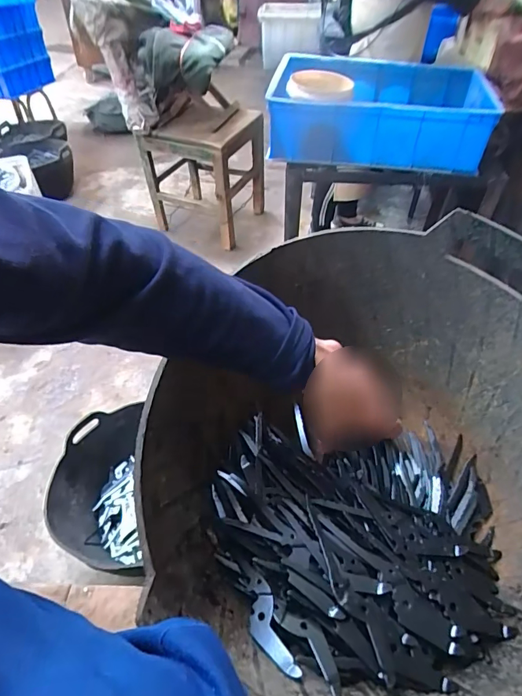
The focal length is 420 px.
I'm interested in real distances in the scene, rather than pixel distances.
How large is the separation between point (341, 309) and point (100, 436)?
0.826m

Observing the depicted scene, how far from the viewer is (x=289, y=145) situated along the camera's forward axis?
102.6 cm

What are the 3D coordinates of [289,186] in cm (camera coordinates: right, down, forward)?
(7.5, -42.6, 111.9)

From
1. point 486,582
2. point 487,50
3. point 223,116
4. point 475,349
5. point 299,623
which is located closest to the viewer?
point 299,623

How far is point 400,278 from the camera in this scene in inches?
18.71

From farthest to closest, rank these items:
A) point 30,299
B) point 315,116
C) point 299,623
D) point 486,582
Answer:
point 315,116 > point 486,582 > point 299,623 > point 30,299

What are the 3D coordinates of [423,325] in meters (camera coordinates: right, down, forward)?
(0.193, -0.027, 0.505)

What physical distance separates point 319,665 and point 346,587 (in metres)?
0.059

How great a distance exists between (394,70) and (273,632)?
4.202 feet

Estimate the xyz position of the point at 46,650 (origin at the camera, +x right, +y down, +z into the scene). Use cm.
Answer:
(-8.5, 12.0, 16.9)

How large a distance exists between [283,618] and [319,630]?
2.9 cm

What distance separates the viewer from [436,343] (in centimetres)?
50.9

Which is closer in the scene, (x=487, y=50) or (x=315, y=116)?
(x=315, y=116)

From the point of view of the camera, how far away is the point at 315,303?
0.511m

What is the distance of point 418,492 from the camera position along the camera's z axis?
1.503 feet

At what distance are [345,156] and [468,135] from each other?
0.893 ft

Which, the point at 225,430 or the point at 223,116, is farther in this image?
the point at 223,116

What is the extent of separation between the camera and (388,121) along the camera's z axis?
94.9 cm

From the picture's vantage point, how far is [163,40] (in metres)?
1.626

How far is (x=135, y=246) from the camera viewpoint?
0.261 metres

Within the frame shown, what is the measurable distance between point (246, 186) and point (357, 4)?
2.838ft

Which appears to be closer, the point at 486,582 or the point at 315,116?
the point at 486,582

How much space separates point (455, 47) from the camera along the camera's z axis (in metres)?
1.417
